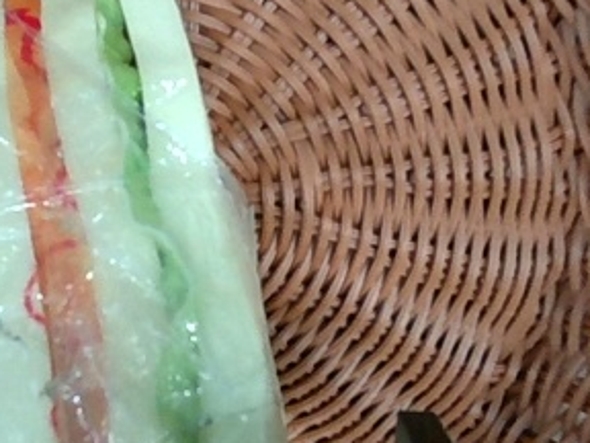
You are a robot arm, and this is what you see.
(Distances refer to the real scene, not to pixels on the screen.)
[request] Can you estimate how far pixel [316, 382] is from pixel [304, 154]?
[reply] 62 mm
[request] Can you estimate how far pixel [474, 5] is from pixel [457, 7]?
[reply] 4 mm
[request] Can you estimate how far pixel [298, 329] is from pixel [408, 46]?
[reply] 78 mm
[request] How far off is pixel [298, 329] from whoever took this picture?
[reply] 214 mm
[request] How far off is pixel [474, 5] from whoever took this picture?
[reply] 195 mm
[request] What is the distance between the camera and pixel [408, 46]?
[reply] 195 mm
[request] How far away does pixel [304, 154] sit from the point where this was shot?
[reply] 202 mm
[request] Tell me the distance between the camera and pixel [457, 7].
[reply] 195 mm
